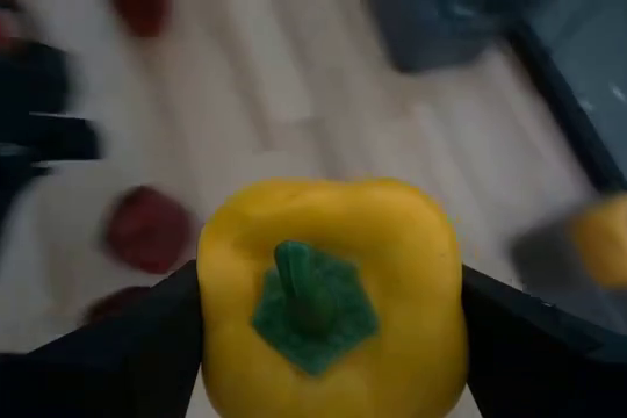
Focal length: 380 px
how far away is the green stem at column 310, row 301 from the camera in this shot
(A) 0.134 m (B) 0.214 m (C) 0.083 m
C
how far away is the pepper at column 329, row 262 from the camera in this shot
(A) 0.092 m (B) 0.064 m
A
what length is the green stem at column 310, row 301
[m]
0.023 m.
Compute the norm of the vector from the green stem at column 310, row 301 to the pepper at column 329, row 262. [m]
0.012 m.
